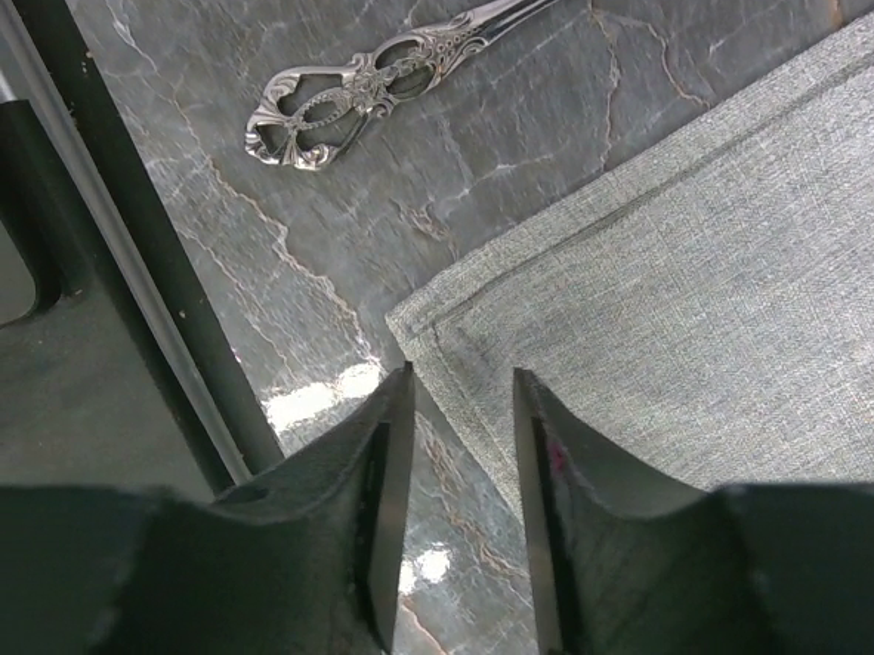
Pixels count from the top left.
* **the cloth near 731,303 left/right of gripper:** right
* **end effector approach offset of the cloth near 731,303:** 2 cm
